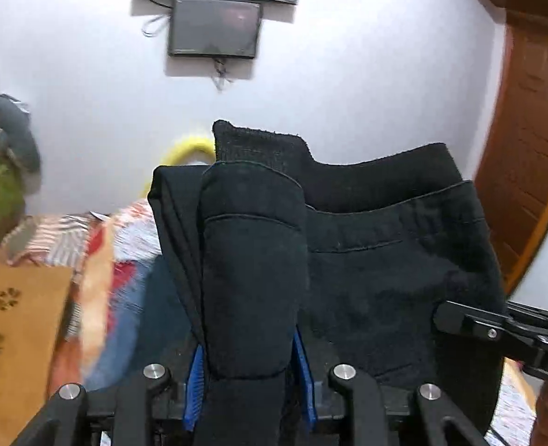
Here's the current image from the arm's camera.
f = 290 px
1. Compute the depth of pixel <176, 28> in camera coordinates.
95.8 centimeters
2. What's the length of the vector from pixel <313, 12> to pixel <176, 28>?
65.4 centimeters
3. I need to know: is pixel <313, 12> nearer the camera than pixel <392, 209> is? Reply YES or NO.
NO
